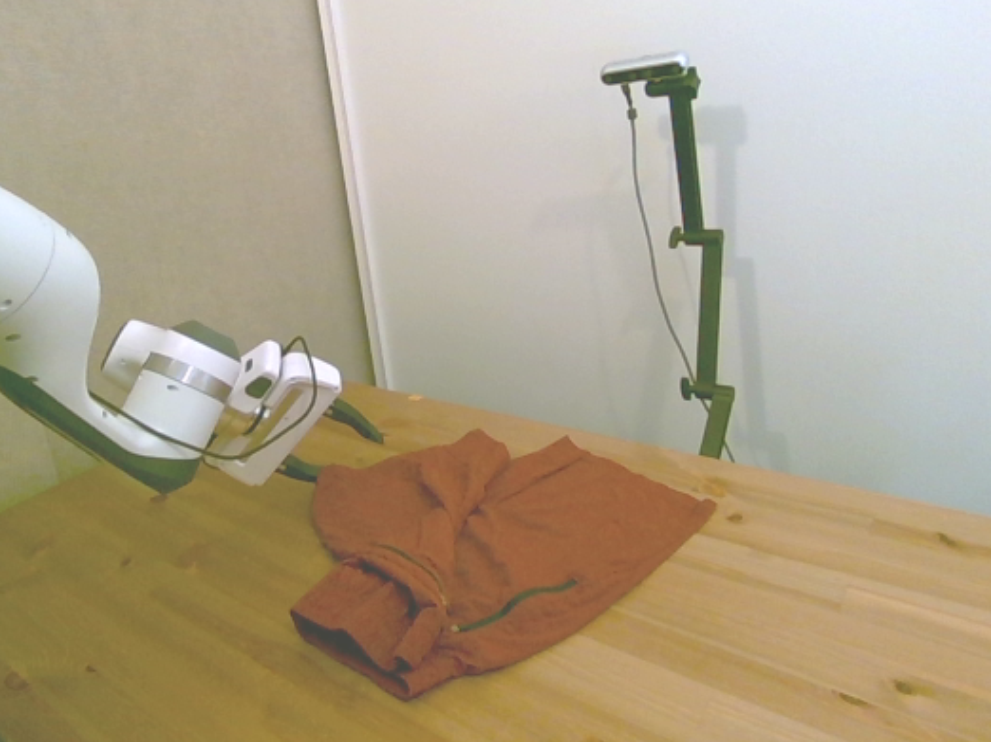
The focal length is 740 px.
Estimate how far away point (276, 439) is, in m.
0.929
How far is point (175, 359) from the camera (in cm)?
76.2
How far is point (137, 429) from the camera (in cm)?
73.3
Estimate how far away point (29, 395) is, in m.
0.615
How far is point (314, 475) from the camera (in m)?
0.977
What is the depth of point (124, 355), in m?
0.812
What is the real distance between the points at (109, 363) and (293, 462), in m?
0.270
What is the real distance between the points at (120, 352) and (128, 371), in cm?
2.4
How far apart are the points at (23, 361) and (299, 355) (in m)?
0.349
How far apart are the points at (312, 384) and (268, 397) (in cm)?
5.4
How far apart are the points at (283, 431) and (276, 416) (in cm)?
2.4
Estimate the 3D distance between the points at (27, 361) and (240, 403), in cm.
29.9
